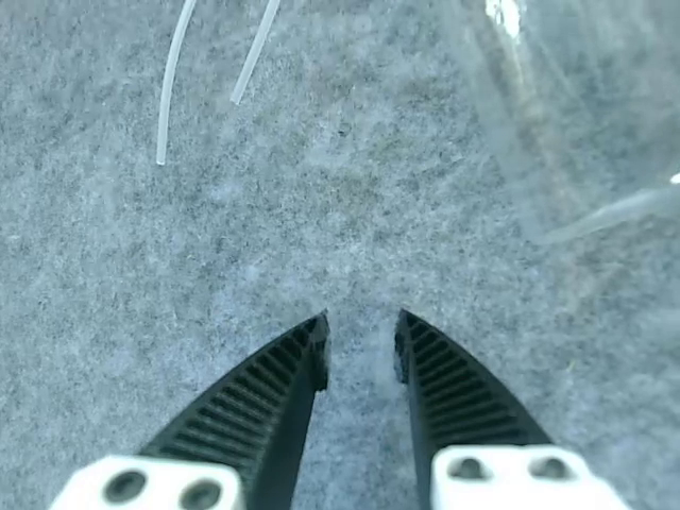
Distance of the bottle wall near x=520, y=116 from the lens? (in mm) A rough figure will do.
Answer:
116
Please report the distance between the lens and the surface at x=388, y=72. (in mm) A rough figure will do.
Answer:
127
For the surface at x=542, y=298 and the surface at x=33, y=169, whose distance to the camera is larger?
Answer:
surface at x=33, y=169
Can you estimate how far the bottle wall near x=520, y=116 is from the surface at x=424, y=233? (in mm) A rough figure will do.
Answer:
36
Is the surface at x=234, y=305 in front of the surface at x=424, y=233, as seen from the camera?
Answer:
No
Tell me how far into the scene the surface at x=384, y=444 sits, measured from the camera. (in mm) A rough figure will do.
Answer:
133
